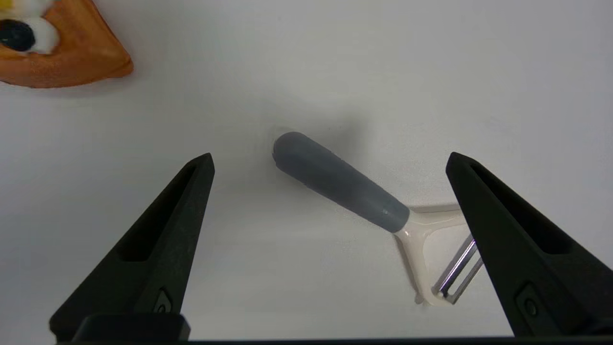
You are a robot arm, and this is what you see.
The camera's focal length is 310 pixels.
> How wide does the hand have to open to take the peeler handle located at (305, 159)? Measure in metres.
0.022 metres.
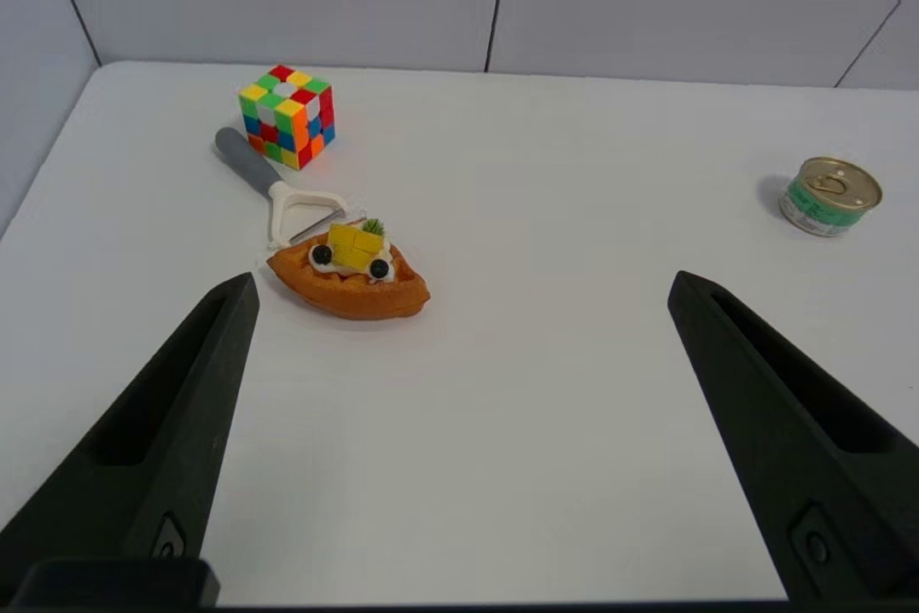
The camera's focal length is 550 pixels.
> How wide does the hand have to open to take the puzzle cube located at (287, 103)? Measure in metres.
0.085 metres.
